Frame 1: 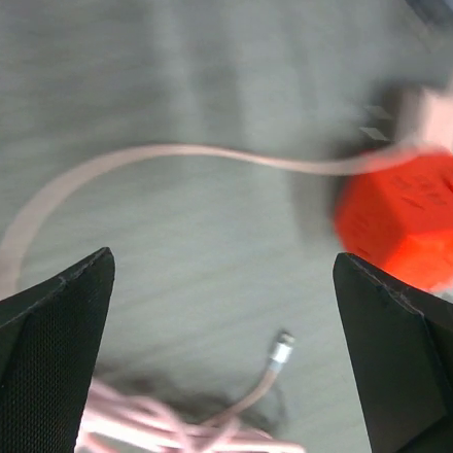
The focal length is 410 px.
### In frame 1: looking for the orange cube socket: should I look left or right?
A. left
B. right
B. right

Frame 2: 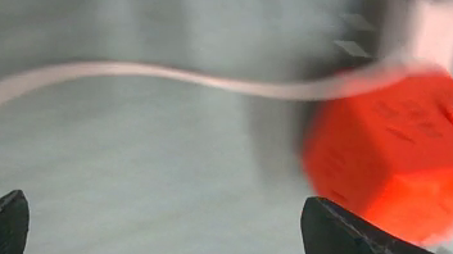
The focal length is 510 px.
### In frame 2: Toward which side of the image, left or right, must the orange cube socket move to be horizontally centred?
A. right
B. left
B. left

